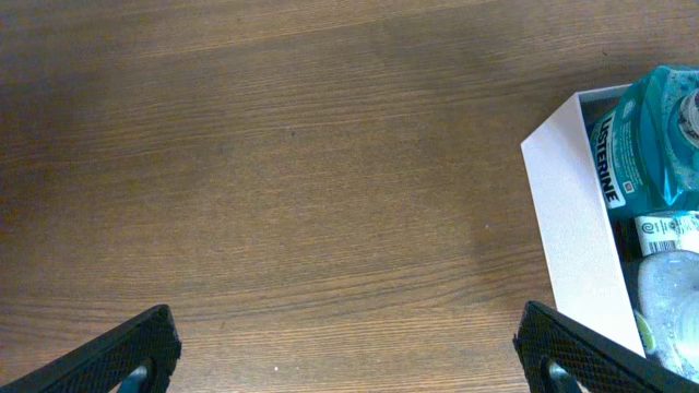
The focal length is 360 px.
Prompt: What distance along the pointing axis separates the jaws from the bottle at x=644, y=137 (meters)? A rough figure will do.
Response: Around 0.11 m forward.

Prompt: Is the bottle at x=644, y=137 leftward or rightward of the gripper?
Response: Right.

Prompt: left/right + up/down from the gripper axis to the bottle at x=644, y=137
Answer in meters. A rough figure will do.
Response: Move the gripper 0.15 m right and 0.02 m up.

